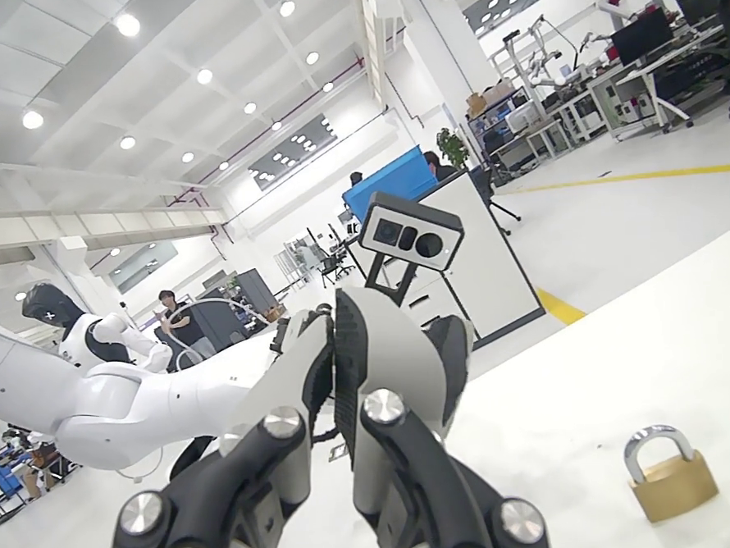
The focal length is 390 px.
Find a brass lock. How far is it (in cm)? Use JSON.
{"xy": [668, 478], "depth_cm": 22.1}
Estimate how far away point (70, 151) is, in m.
4.22
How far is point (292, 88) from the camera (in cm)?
580.3
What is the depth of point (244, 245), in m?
5.76
